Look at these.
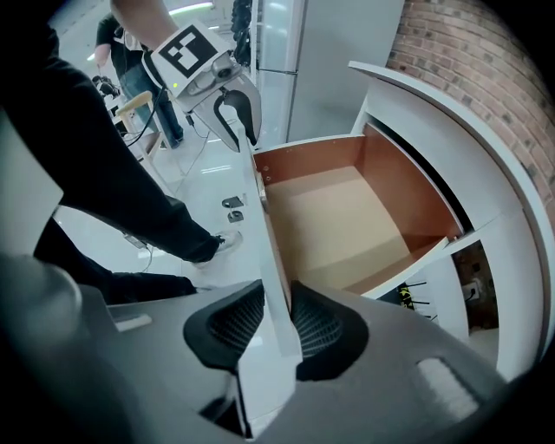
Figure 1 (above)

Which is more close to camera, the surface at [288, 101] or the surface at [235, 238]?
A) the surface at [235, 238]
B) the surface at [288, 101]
B) the surface at [288, 101]
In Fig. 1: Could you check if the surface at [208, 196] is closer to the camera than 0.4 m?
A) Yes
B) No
B) No
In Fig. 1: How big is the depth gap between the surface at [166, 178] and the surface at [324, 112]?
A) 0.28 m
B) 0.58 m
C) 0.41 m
C) 0.41 m
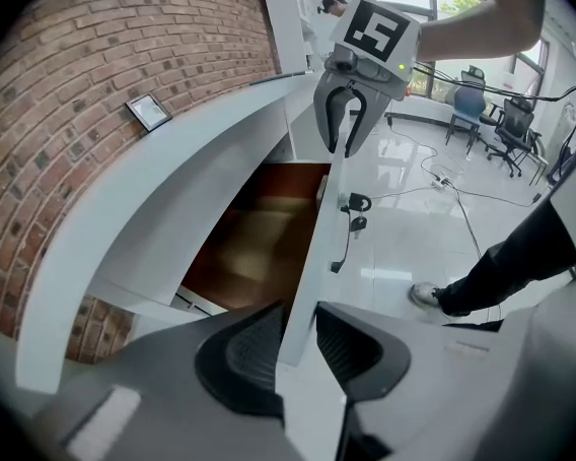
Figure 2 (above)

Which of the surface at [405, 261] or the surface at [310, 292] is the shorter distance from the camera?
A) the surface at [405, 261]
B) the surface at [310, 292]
B) the surface at [310, 292]
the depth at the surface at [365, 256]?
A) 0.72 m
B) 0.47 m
A) 0.72 m
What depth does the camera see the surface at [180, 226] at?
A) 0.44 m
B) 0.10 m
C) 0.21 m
B) 0.10 m
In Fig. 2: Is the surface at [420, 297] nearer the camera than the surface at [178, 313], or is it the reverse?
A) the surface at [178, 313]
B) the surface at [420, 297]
A) the surface at [178, 313]
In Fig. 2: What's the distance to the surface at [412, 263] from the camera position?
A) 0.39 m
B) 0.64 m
B) 0.64 m
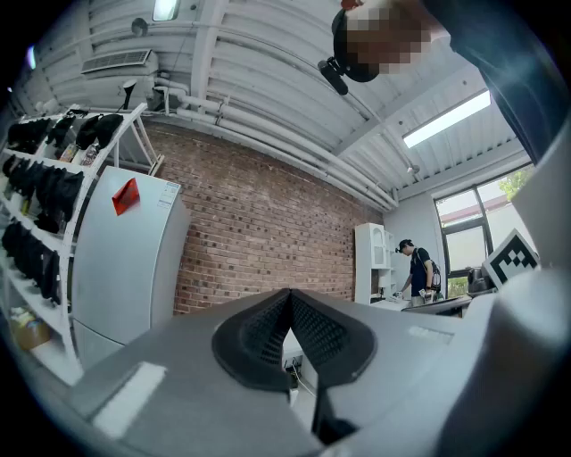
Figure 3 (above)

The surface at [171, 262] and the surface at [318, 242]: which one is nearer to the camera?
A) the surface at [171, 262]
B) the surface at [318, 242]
A) the surface at [171, 262]
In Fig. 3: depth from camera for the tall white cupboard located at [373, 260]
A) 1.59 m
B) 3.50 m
A) 1.59 m
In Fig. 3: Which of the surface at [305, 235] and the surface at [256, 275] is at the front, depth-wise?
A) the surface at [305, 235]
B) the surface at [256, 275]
B) the surface at [256, 275]
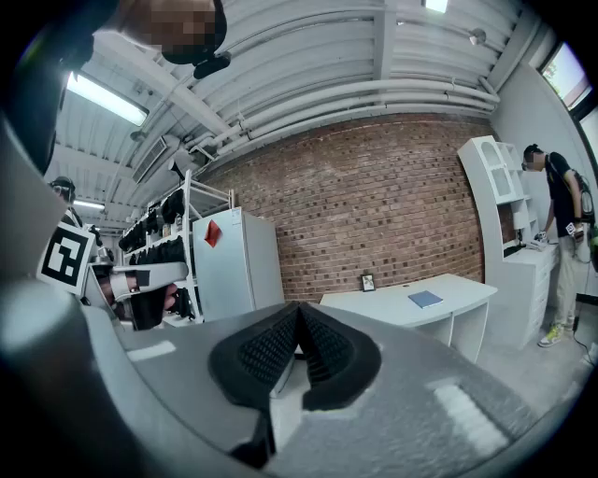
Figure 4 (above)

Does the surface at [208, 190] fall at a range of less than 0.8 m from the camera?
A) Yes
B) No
B) No
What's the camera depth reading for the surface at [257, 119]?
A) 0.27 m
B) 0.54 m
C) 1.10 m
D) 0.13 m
C) 1.10 m
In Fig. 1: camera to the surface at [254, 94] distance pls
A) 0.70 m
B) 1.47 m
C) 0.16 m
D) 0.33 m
C) 0.16 m
